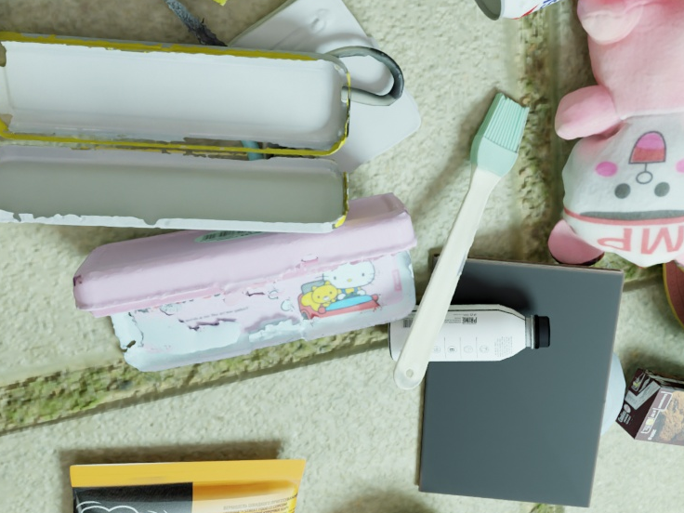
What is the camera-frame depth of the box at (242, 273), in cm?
54.3
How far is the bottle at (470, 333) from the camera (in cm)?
62.0
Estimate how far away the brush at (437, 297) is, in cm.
59.7
